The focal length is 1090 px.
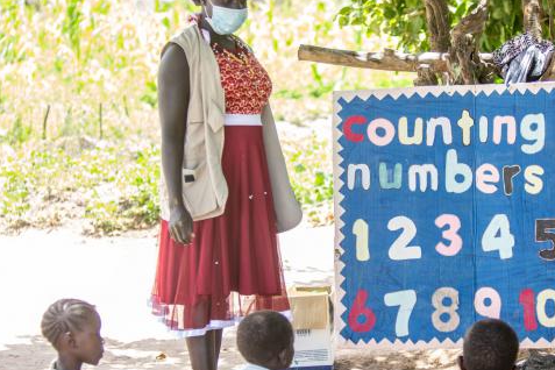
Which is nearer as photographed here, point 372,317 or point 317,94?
point 372,317

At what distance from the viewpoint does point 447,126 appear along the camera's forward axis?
3849 mm

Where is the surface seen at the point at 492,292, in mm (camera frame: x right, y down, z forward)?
(746, 373, 3750)

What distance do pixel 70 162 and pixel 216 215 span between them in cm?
738

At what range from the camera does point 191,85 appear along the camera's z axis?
4258 millimetres

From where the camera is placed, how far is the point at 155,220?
33.1ft

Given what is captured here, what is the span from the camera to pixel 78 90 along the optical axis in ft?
44.7

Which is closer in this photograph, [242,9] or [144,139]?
[242,9]

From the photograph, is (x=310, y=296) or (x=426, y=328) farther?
(x=310, y=296)

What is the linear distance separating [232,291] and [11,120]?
9215 mm

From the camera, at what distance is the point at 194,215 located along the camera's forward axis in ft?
13.9

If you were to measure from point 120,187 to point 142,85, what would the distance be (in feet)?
13.2

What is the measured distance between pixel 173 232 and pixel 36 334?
2727mm

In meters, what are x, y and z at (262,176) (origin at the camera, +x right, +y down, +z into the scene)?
(-0.06, -0.03, 4.40)

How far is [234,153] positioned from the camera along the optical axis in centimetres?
435

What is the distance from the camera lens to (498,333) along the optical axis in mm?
3122

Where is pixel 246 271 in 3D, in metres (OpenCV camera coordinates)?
(-0.12, 0.34, 4.35)

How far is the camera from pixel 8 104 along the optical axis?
1366 centimetres

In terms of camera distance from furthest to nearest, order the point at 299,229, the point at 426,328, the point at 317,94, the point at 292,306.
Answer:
the point at 317,94 → the point at 299,229 → the point at 292,306 → the point at 426,328

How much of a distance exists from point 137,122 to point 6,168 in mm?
2448

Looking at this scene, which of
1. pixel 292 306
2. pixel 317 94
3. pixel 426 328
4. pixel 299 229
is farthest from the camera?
pixel 317 94

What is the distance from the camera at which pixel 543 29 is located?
20.1 ft

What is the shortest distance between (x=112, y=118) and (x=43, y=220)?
3472 millimetres
